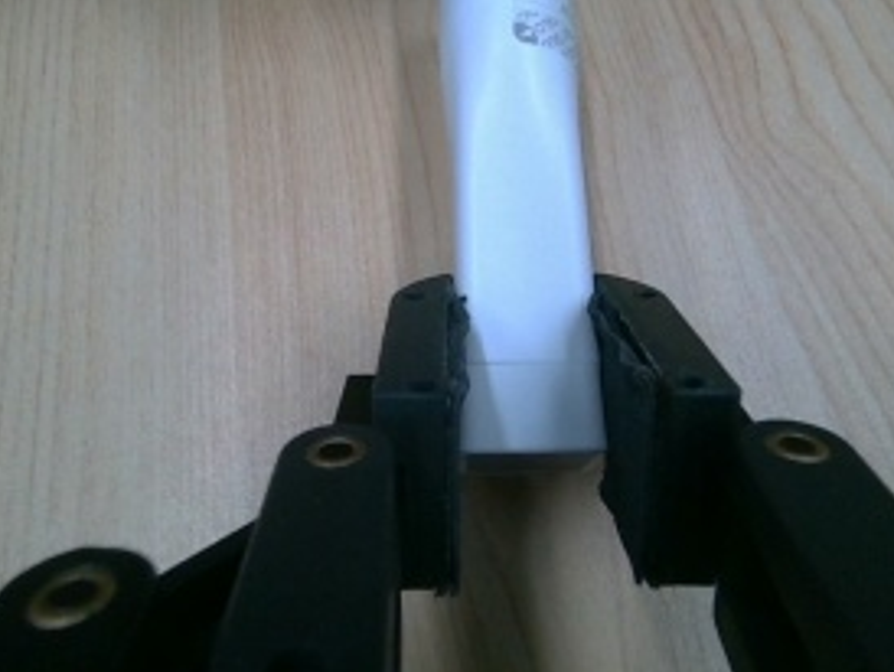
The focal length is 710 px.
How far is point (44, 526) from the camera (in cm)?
10.1
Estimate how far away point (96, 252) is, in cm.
11.9
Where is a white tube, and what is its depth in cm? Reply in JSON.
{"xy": [517, 203], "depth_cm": 9.2}
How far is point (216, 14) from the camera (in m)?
0.141
